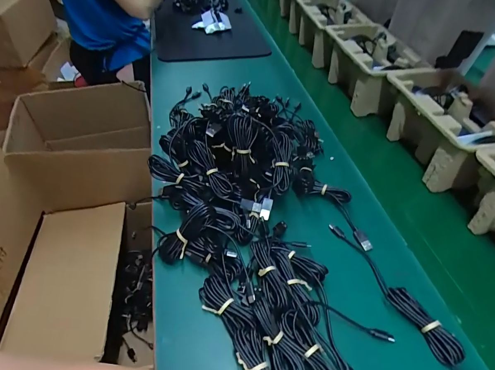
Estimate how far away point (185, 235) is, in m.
0.40
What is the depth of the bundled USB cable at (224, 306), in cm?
35.8
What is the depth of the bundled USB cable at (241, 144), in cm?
45.2
